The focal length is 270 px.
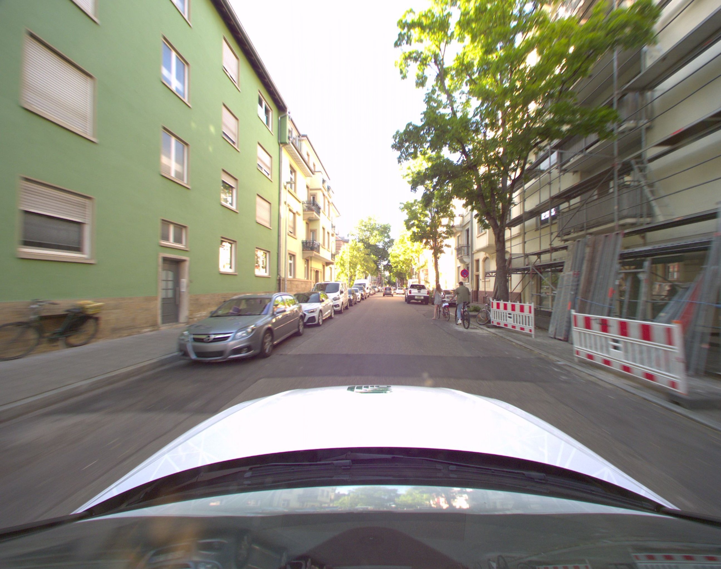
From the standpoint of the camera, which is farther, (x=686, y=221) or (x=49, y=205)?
(x=686, y=221)

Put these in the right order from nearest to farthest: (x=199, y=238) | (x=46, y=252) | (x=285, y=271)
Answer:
(x=46, y=252) < (x=199, y=238) < (x=285, y=271)

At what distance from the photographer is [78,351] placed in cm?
596

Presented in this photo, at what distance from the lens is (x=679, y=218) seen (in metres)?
6.12

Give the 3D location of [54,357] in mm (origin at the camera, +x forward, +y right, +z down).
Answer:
(5411, -6244, 1487)

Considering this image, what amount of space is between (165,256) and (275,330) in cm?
533

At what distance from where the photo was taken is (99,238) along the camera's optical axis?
270 inches

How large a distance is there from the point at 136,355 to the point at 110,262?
305 cm

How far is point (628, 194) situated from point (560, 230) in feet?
7.68

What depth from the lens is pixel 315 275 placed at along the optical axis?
26.6 meters

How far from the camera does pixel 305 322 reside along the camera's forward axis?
9589mm

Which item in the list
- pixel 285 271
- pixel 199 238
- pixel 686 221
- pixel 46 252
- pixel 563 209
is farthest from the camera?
pixel 285 271

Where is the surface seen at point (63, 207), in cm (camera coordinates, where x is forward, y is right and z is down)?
(616, -690, -170)

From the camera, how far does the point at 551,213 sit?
13.0 m

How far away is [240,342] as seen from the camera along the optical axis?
213 inches

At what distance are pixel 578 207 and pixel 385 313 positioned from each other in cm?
982

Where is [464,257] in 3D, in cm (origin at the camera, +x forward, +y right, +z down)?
(2536, 930, -239)

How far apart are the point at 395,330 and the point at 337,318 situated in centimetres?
480

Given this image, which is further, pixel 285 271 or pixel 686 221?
pixel 285 271

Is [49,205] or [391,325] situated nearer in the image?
[49,205]

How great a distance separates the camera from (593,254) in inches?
298

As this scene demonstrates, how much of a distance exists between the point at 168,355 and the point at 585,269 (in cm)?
1087

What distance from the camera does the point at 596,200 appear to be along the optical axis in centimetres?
900
